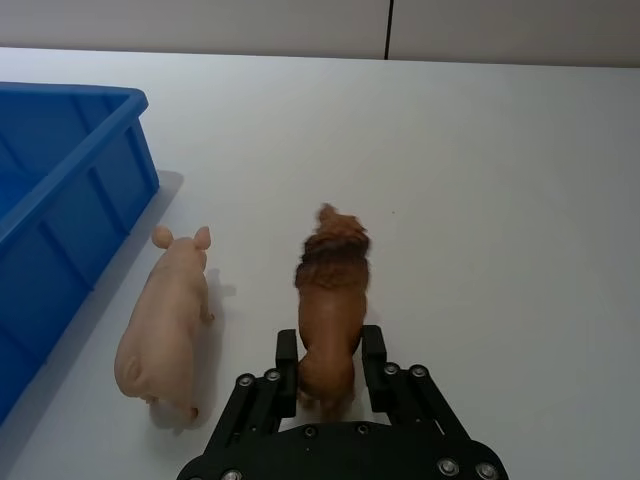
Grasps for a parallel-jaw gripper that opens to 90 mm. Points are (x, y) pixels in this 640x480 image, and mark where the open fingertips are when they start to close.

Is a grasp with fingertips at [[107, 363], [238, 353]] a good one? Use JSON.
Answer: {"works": true}

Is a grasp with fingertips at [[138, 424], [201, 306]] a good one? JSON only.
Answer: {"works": false, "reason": "finger_hits_object"}

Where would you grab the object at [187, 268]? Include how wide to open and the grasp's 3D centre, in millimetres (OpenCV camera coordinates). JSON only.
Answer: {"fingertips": [[124, 318], [243, 306]], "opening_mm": 61, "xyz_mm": [-69, 37, 202]}

